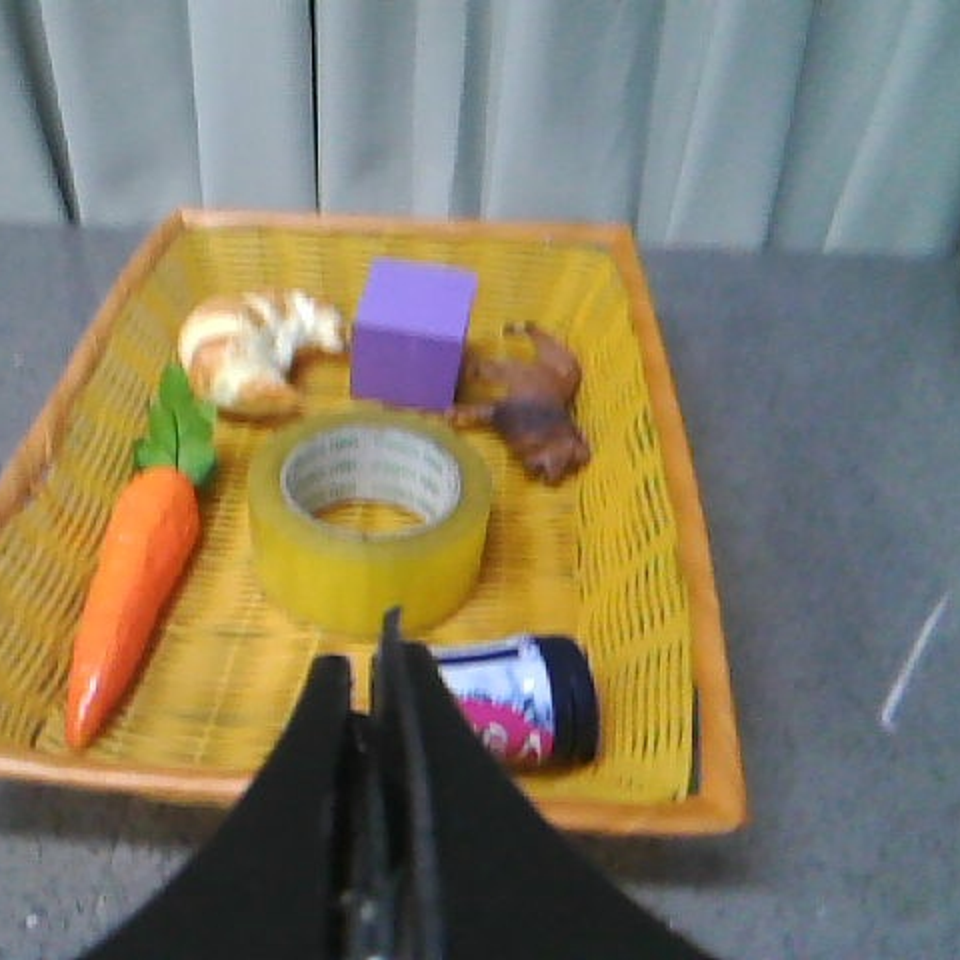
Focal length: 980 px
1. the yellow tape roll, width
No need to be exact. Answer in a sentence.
I'd put it at 0.10 meters.
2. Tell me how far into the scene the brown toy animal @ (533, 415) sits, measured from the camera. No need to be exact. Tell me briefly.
Maybe 0.50 meters.
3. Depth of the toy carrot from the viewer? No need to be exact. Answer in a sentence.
The camera is 0.44 meters from the toy carrot.
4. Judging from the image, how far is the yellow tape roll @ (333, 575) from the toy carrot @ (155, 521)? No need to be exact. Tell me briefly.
Close to 0.09 meters.
